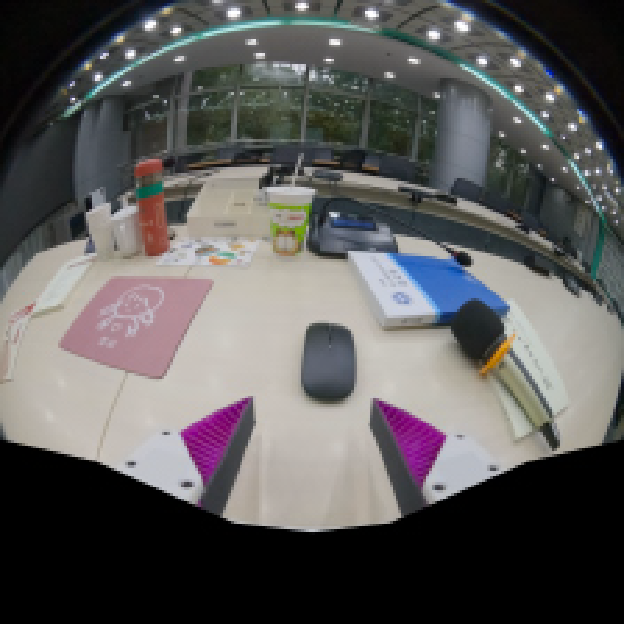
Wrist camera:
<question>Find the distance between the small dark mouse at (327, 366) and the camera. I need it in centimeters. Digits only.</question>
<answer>24.9</answer>
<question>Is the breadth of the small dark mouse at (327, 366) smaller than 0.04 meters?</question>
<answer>No</answer>
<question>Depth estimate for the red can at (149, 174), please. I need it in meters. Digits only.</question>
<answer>0.349</answer>
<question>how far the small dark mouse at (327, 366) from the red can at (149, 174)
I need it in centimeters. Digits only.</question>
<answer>49.5</answer>
